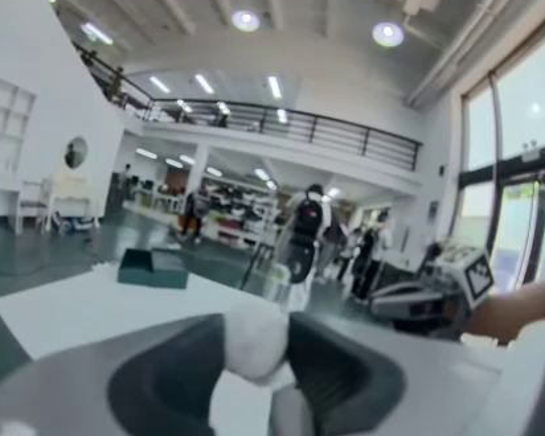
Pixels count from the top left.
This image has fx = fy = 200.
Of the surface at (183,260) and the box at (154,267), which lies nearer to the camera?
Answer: the box at (154,267)
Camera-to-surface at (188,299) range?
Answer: 0.65 m
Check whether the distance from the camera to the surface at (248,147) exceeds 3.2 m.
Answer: yes
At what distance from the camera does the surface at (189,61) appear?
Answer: 4.92 m
